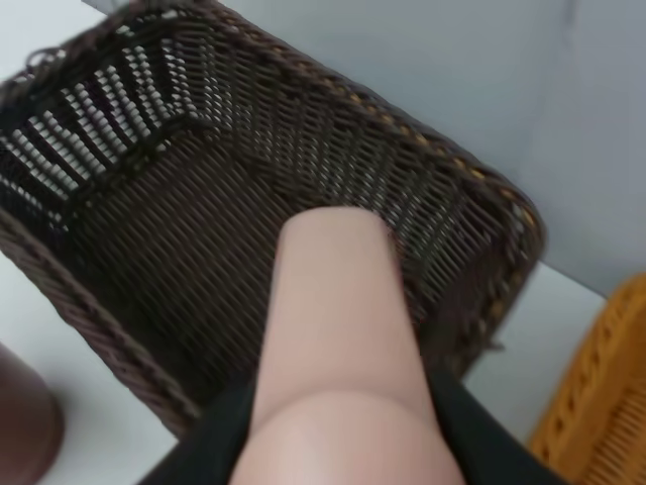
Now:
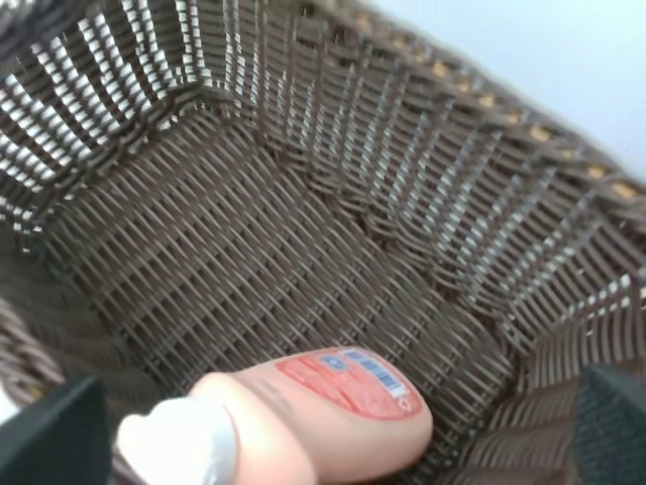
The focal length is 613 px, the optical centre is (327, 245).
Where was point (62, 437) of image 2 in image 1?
on the gripper
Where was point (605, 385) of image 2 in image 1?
on the gripper
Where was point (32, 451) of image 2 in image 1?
on the gripper
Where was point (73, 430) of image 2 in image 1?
on the gripper
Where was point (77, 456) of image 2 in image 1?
on the gripper
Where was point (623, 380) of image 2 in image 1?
on the gripper
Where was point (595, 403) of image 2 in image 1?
on the gripper
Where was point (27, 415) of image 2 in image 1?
on the gripper
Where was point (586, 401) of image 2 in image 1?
on the gripper
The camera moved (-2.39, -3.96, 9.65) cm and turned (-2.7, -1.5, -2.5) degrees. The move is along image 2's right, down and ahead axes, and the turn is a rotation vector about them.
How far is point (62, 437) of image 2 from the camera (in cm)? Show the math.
In image 1: it moves with the camera, so can't triangulate
Depth by eye ≈ 9.6 cm
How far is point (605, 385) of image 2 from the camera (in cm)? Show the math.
In image 1: it moves with the camera, so can't triangulate
Depth by eye ≈ 10.5 cm
